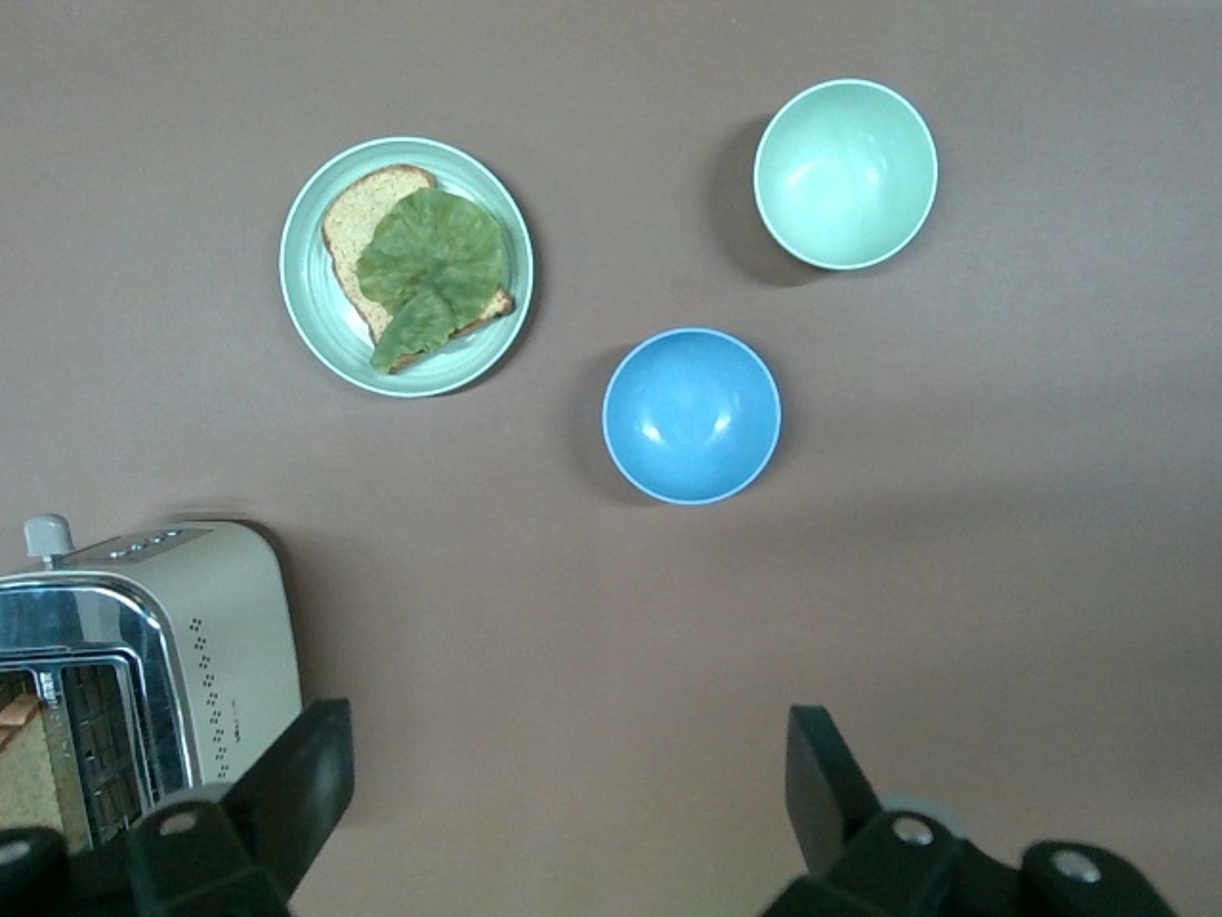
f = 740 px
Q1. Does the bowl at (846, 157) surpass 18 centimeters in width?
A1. no

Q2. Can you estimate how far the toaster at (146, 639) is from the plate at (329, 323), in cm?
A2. 26.8 centimeters

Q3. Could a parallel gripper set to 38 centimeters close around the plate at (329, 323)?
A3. yes

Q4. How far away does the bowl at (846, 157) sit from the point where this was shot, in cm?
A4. 57.9 centimeters

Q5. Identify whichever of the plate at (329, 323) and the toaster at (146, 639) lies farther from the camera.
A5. the plate

